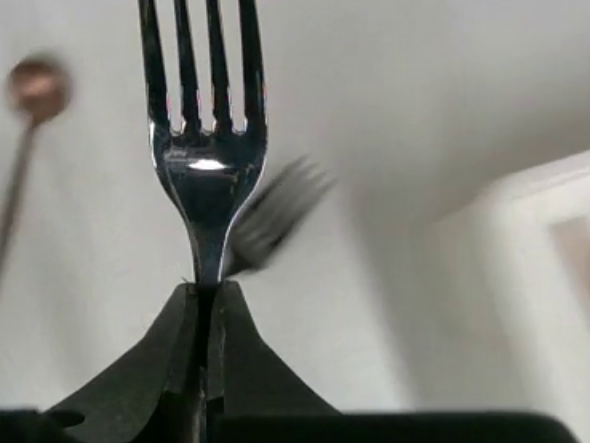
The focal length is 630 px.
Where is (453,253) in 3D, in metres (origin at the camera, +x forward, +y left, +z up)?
(0.334, -0.081, -0.016)

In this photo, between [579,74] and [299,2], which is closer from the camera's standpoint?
[299,2]

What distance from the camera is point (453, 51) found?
1.141ft

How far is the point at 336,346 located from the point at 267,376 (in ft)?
0.778

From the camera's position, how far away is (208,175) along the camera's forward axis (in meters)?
0.141

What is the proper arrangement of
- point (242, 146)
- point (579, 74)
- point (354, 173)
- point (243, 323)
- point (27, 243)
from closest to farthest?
point (243, 323) < point (242, 146) < point (27, 243) < point (354, 173) < point (579, 74)

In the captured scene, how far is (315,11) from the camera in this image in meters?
0.335

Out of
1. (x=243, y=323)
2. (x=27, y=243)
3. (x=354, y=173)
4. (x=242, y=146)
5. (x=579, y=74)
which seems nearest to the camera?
(x=243, y=323)

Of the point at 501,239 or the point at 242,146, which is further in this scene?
the point at 501,239

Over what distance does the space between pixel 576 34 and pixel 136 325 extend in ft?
0.935

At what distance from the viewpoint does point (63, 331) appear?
29.6 cm

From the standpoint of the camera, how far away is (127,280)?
30.4cm

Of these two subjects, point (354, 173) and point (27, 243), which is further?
point (354, 173)

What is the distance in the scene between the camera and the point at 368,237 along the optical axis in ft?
1.082

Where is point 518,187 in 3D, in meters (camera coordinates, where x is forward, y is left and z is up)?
(0.323, -0.109, 0.017)

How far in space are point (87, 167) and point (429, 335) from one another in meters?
0.193

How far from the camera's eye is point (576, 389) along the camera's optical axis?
0.337 meters

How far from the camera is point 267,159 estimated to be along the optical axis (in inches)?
12.71

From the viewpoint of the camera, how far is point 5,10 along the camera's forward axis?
11.94 inches

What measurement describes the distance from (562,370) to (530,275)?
0.051m

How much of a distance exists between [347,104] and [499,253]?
10.9cm

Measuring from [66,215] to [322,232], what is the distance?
0.420 feet

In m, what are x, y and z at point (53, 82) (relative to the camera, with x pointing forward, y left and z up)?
(0.304, 0.120, 0.069)
